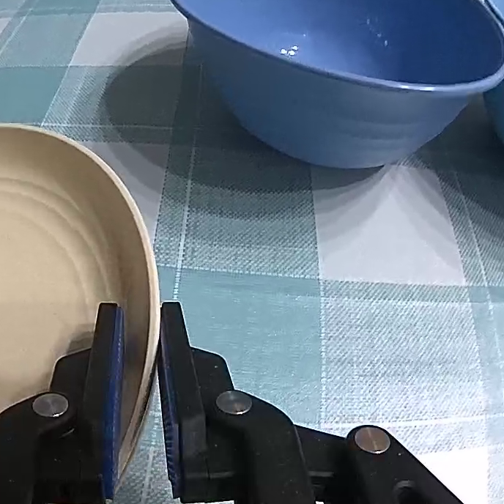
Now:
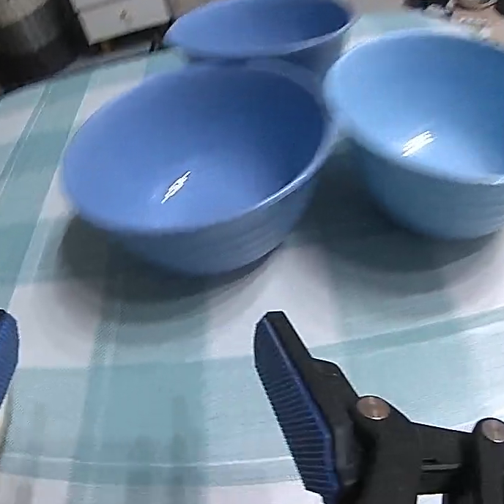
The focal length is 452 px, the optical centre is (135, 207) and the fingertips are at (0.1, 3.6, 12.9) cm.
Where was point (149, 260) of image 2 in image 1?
[244, 124]
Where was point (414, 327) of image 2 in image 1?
out of view
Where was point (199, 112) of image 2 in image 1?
out of view
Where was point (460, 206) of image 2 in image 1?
out of view
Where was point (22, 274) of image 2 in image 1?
[46, 124]
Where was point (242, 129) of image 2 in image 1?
[383, 18]
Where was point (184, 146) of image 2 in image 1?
[306, 12]
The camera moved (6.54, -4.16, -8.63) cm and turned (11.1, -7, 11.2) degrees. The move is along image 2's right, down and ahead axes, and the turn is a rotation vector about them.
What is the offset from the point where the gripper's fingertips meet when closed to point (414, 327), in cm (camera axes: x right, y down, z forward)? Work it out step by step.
In image 1: out of view, so can't triangulate
Depth ≈ 21.0 cm
Right of the camera ≈ 15.5 cm
Down from the camera ≈ 6.7 cm
From the fingertips = (right, down, depth) − fingertips = (15.5, 6.7, 21.0) − (0.1, 3.6, 12.9) = (15.4, 3.1, 8.1) cm
Would closing now pinch that exact spot? no
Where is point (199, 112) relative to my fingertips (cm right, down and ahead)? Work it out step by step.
In image 1: out of view, so can't triangulate
Depth ≈ 32.9 cm
Right of the camera ≈ 4.8 cm
Down from the camera ≈ -7.1 cm
From the fingertips = (right, down, depth) − fingertips = (4.8, -7.1, 32.9) − (0.1, 3.6, 12.9) = (4.7, -10.7, 20.0) cm
Would closing now pinch that exact spot? no
